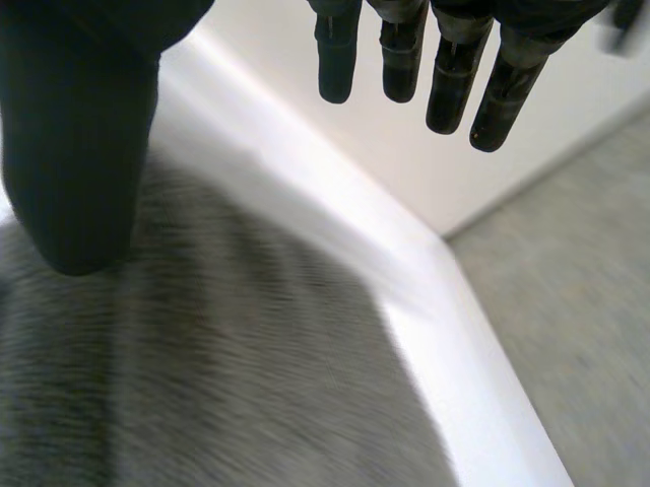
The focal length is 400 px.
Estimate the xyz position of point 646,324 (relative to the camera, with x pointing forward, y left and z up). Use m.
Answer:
(0.583, -0.479, -0.124)

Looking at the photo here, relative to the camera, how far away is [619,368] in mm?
581

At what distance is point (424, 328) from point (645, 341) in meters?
0.355

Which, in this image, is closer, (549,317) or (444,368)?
(444,368)

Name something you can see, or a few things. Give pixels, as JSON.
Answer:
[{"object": "towel", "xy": [204, 386]}]

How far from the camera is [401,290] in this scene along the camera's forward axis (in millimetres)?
514

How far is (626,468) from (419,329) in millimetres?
350

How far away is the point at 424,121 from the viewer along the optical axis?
0.682 metres

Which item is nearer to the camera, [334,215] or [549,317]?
[334,215]

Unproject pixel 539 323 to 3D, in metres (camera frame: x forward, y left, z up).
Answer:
(0.690, -0.379, -0.144)

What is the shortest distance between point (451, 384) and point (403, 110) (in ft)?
1.417

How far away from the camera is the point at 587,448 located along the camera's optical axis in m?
0.565

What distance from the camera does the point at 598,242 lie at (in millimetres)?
682

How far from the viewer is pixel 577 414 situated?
591 millimetres

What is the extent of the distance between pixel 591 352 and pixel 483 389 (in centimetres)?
22.5

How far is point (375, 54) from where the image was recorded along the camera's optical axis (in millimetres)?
594

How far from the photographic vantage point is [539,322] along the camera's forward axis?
691 millimetres
